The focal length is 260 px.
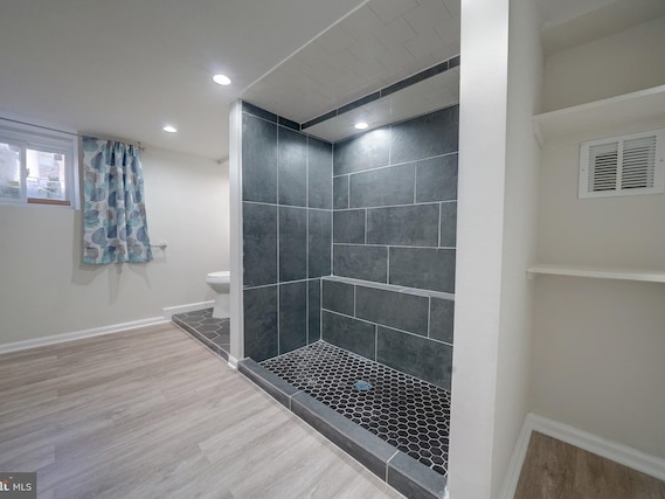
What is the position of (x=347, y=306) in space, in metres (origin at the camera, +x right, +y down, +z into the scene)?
(0.15, 0.55, 2.49)

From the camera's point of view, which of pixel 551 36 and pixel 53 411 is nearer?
pixel 551 36

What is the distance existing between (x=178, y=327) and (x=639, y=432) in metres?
3.86

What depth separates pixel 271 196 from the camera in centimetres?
226

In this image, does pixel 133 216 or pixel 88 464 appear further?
pixel 133 216

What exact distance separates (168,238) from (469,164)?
3.58 m

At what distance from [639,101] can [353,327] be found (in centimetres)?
216

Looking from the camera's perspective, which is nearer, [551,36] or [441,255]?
[551,36]

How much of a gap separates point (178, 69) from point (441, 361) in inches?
106

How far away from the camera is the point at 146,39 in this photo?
56.0 inches

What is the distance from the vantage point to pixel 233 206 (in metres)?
2.12

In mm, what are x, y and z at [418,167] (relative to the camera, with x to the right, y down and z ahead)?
(727, -690, 2180)

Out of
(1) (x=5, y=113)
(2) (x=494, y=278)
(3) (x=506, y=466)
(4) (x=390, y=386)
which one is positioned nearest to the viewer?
(2) (x=494, y=278)

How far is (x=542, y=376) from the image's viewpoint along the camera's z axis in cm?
152

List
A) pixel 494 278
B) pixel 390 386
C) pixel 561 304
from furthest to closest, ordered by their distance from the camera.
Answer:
pixel 390 386 > pixel 561 304 > pixel 494 278

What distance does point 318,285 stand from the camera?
8.85ft

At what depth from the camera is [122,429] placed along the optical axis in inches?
58.6

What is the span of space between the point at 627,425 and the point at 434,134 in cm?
207

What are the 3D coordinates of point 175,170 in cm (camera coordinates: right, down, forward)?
(-206, -105, 336)

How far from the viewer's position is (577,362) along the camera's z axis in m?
1.42

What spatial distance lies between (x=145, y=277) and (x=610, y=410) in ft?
13.7

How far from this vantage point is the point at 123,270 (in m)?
3.01

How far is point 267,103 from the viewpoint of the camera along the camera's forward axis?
2.11 meters
